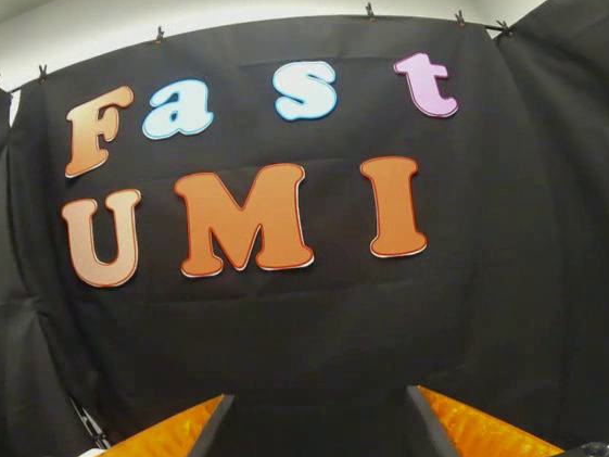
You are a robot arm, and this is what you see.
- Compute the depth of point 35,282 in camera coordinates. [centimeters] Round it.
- 100 cm.
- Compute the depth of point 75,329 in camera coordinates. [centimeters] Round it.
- 103 cm.
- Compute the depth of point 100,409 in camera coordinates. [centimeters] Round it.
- 102 cm.
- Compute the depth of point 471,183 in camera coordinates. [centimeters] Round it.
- 100 cm.
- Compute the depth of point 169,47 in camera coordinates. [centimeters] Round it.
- 114 cm.
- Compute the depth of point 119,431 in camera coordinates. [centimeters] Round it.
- 102 cm.
